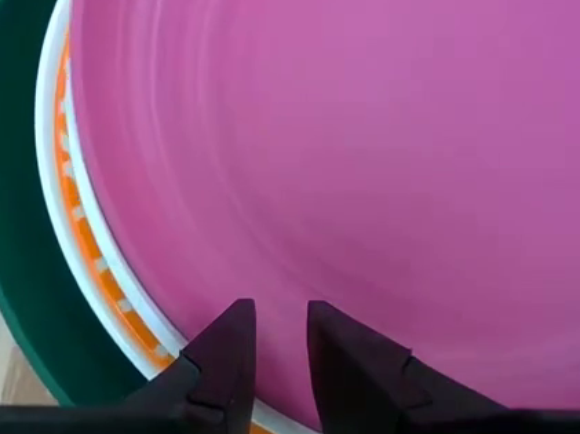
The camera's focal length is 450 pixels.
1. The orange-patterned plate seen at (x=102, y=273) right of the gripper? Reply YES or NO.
NO
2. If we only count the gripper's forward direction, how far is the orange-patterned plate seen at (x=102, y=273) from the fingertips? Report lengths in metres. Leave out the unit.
0.008
